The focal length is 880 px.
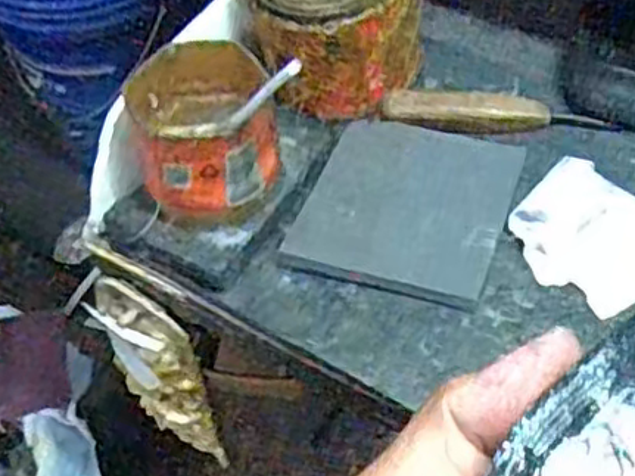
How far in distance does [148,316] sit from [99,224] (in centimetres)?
6.7

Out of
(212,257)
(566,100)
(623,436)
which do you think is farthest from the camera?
(566,100)

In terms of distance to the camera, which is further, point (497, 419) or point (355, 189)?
point (355, 189)

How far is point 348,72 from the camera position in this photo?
54.7 cm

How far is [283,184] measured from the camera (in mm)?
534

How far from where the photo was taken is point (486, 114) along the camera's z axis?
21.79 inches

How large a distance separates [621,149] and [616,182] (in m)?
0.03

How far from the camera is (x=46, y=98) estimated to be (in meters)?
1.20

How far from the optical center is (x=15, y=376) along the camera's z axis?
0.91 metres

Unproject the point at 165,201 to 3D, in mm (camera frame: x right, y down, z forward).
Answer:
(-87, -21, 509)

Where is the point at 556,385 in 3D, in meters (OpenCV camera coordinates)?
(0.052, 0.032, 0.189)

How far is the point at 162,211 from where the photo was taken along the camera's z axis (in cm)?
51.6

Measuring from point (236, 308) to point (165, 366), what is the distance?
0.371 ft

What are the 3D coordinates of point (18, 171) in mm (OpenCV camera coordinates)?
(-423, -94, 1269)

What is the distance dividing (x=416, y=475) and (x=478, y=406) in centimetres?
2.0

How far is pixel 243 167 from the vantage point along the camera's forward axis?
0.48 metres

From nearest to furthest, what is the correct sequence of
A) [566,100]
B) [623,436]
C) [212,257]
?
[623,436], [212,257], [566,100]

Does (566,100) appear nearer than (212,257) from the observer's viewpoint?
No

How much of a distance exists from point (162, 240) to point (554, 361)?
362 millimetres

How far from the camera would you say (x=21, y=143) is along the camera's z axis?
1265 mm

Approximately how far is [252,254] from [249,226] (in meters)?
0.02

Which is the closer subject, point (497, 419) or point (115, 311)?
point (497, 419)

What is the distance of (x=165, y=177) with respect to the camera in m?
0.49
